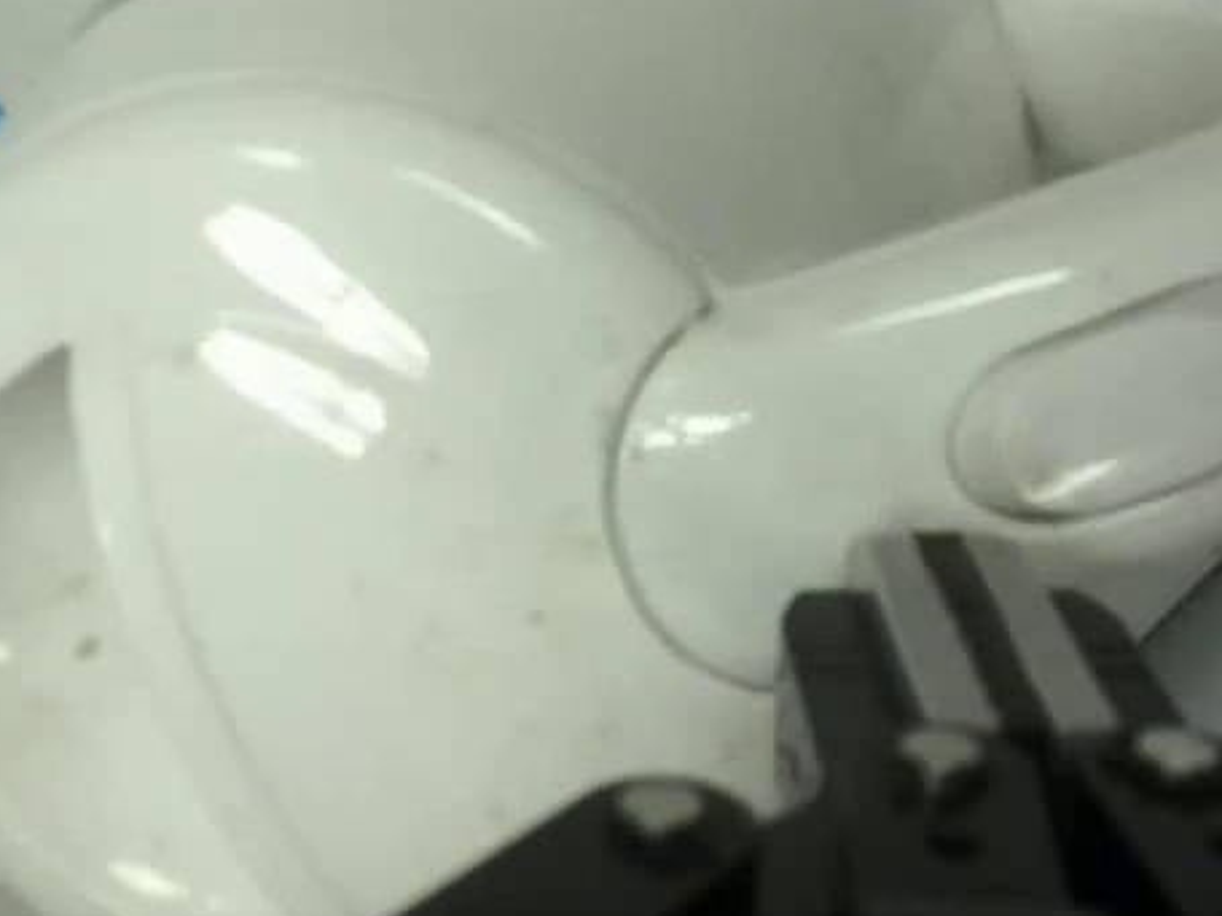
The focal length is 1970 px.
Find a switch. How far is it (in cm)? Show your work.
Position in the image: (1140, 398)
Edges: (1107, 321), (1172, 492)
Size in pixels = √((1172 - 1107)² + (492 - 321)²) = 183 px
True size ≈ 1.8 cm
Distance = focal length × true size / size in pixels = 1970 × 1.8 / 183 = 19.4 cm
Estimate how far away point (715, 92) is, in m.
0.21
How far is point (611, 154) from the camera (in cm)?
18.7
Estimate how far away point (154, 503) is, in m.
0.19
